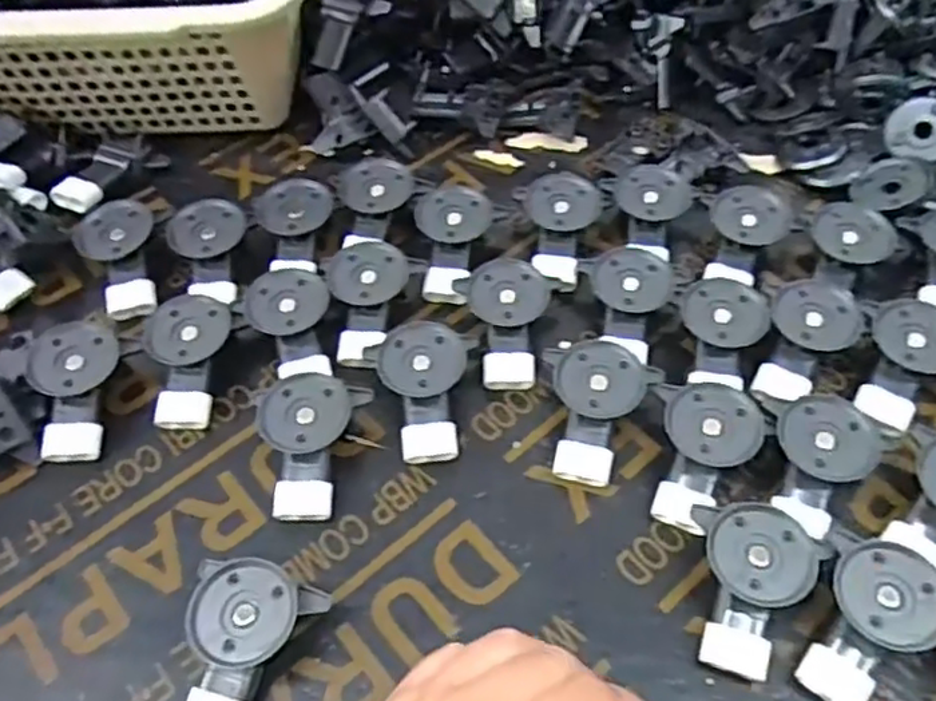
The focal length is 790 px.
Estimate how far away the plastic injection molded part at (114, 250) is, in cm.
45.0
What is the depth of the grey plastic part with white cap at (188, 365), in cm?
41.1
